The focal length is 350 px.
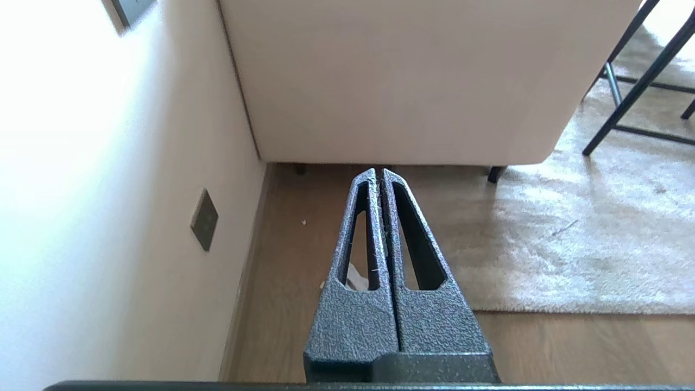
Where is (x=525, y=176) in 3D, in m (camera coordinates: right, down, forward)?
(0.602, -0.087, 1.188)

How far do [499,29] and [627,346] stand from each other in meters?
0.805

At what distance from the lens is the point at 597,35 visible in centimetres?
73.0

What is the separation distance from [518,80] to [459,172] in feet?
1.381

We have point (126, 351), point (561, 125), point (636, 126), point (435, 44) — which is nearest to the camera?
point (126, 351)

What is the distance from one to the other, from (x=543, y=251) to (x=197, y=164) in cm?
93.4

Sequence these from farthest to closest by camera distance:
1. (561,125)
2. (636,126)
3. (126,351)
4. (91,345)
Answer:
(636,126) > (561,125) > (126,351) > (91,345)

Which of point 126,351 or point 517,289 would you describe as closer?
point 126,351

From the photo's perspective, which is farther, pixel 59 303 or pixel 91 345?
pixel 91 345

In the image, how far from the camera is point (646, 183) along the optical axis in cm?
117.5

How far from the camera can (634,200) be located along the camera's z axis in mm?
1131

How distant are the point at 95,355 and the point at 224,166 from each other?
0.442m

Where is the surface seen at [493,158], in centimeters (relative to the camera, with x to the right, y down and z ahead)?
(41.9, -12.5, 100.8)

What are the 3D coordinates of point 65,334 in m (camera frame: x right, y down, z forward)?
(-0.255, 0.119, 0.321)

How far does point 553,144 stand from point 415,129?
0.388 m

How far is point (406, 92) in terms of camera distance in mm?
839

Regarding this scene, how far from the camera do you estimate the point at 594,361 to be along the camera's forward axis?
2.723 ft

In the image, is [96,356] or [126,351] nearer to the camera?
[96,356]

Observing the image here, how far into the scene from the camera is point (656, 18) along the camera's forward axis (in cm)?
192.9

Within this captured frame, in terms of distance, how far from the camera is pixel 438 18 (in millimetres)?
706

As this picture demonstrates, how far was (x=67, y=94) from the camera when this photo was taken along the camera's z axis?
319 millimetres

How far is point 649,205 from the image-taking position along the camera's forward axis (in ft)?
3.659

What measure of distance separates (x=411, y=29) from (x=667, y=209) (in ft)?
3.375
